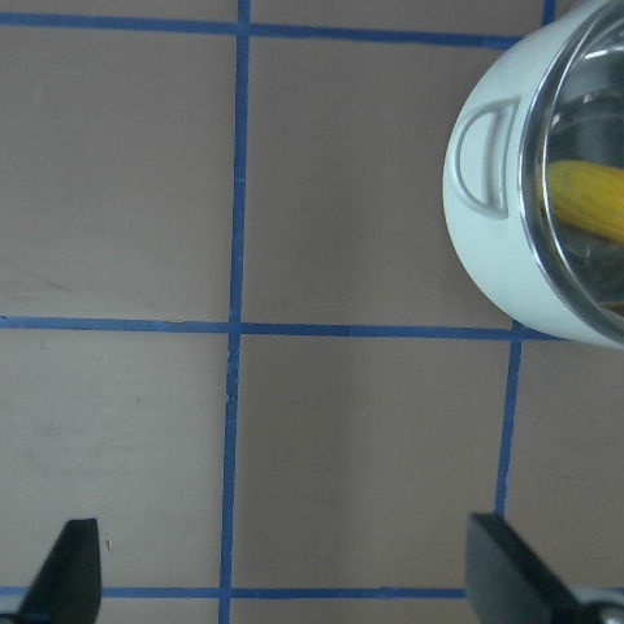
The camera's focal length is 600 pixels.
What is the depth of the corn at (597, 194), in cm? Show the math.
Real size ≈ 4.7 cm
Opposite edges: (590, 232), (603, 166)
Size in the image = √((603 − 590)² + (232 − 166)²) = 67 px
Distance = focal length × real size / size in the image = 600 × 4.7 / 67 = 42.1 cm
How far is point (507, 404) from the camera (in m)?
0.517
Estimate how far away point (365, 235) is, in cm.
49.3
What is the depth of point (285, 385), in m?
0.507
